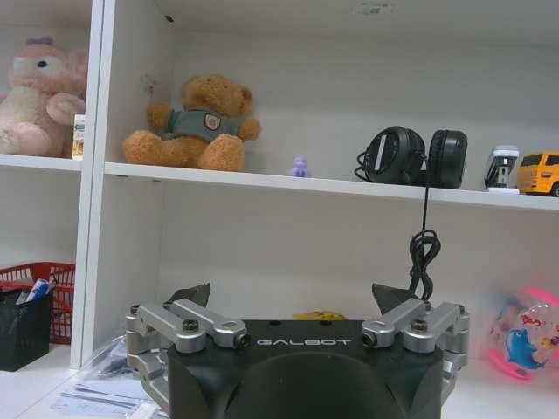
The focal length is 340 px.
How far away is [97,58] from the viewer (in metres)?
0.54

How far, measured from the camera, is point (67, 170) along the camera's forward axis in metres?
0.57

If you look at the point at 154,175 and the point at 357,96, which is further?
the point at 357,96

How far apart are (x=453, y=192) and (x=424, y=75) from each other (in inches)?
13.64

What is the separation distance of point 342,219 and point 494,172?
295 millimetres

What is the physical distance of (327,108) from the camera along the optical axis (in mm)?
744

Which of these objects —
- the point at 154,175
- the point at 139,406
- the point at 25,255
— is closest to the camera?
the point at 139,406

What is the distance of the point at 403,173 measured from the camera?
52.8 centimetres

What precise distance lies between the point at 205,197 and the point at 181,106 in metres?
0.21

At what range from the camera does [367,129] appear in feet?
2.43

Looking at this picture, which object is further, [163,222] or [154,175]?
[163,222]

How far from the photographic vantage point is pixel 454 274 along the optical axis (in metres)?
0.73

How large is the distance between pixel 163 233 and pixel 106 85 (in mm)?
348

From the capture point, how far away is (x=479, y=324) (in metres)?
0.72

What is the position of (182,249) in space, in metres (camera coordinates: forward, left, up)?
(0.779, 0.214, -0.085)

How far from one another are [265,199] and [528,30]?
1.985 feet

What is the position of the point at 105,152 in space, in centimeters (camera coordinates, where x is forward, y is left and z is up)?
(54.5, 27.3, 9.6)

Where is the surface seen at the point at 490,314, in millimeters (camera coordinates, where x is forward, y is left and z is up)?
(721, -456, -219)

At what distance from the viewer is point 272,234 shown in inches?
29.93

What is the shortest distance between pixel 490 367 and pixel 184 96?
0.82 m

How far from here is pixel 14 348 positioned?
537 millimetres

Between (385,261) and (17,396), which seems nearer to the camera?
(17,396)

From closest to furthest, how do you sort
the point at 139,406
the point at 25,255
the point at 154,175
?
the point at 139,406
the point at 154,175
the point at 25,255
